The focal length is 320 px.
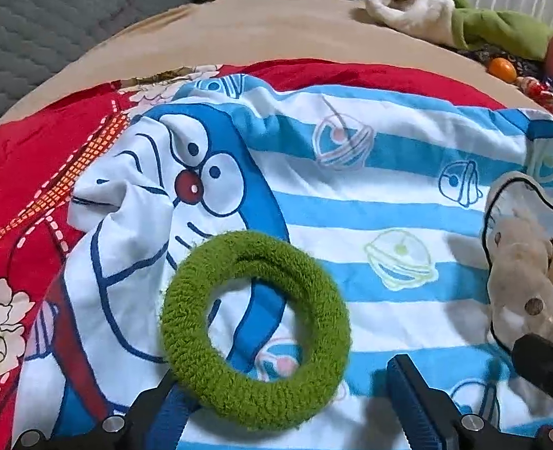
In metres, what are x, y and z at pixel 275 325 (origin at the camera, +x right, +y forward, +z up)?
(-0.001, 0.127, -0.042)

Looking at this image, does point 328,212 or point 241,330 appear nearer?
point 241,330

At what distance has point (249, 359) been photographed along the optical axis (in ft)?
0.388

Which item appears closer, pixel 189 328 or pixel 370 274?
pixel 189 328

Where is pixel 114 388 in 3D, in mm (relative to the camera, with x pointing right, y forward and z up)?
(-59, 91, -55)

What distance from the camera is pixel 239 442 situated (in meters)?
0.095

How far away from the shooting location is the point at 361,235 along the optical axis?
163mm

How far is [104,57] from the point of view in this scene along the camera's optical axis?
47.9cm

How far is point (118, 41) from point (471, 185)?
754 mm

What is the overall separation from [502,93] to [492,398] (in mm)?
531

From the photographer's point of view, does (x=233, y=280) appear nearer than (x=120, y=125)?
Yes

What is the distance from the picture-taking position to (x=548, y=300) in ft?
0.323

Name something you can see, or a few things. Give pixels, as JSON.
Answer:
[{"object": "green hair ring", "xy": [255, 329]}]

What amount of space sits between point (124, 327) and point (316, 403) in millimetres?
74

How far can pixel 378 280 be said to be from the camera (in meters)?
0.145

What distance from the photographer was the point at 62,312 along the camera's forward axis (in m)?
0.081

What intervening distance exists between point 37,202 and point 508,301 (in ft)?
0.922

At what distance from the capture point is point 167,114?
164 millimetres
